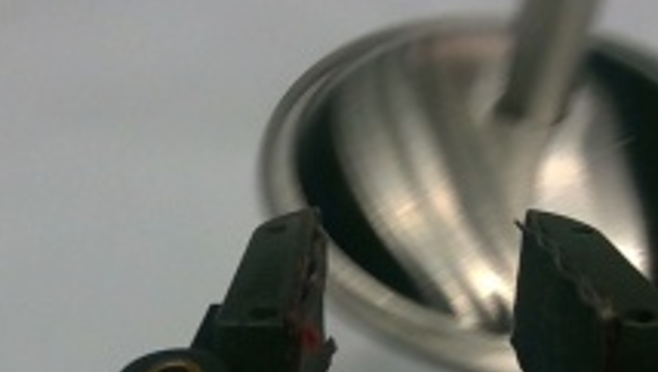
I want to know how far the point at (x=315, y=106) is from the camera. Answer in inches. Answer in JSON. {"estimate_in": 8}
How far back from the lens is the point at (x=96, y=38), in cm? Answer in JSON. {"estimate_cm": 24}
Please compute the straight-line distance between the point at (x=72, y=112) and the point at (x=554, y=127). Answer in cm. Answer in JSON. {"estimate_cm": 14}
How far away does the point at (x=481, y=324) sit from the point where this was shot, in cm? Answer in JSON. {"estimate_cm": 15}
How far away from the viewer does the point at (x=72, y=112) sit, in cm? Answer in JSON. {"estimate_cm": 21}
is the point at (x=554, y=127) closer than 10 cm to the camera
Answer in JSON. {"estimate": false}
